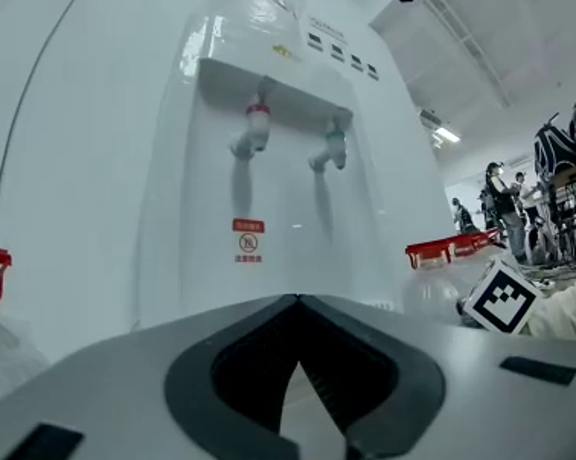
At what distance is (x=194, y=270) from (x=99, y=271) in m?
0.27

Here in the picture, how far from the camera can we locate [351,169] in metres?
0.33

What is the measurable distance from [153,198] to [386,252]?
28.2cm

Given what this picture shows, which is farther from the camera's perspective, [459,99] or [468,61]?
[459,99]

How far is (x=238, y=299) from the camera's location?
218 millimetres

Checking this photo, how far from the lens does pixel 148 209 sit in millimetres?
166

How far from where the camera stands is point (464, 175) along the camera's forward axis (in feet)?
18.50

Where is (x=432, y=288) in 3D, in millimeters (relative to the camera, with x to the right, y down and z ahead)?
(352, 159, 515)

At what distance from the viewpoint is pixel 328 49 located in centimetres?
86.3

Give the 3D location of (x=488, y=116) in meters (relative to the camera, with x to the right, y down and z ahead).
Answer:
(5.557, -2.898, 4.449)

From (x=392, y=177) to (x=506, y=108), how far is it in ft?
22.81

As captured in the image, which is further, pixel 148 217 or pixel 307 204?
pixel 307 204

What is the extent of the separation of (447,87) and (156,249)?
542.5 centimetres

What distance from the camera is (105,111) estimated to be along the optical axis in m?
0.38

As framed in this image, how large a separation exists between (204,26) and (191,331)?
33.3 centimetres

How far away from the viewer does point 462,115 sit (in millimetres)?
4293

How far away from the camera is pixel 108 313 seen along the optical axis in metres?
0.33

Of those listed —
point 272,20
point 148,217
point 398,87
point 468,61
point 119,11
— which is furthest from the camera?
point 468,61

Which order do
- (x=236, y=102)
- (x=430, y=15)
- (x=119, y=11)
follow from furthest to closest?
1. (x=430, y=15)
2. (x=119, y=11)
3. (x=236, y=102)

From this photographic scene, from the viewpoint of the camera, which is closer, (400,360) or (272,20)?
(400,360)

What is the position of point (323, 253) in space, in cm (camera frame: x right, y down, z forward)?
(4.4, 3.0, 28.4)

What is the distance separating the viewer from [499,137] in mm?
4491

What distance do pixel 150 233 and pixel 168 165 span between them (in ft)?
0.19
